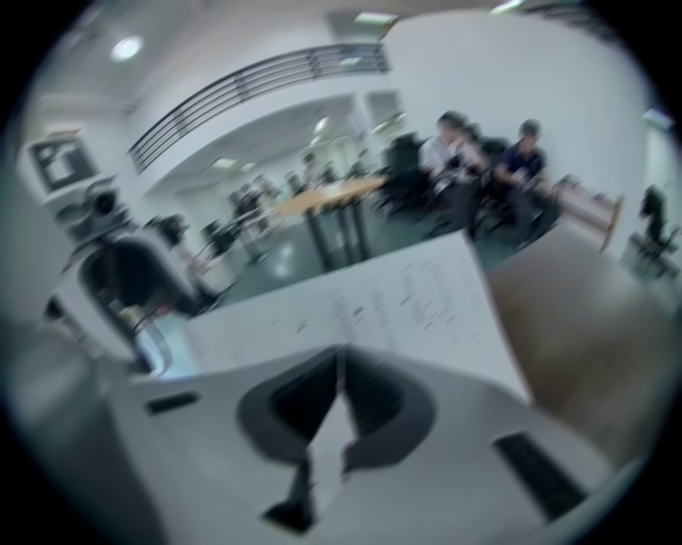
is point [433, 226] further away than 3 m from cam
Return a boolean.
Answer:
False
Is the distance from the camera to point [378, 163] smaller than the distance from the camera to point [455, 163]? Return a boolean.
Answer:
False
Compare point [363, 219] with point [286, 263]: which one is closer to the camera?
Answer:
I'd say point [286, 263].
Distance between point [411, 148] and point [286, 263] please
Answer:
My estimate is 2.48 m.
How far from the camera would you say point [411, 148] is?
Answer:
Point [411, 148] sits about 1.89 m away.
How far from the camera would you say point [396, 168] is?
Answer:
About 2.20 m from the camera.
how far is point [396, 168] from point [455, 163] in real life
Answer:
I get 1.21 m.
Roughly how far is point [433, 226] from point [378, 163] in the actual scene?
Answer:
Roughly 2.12 m in a straight line.
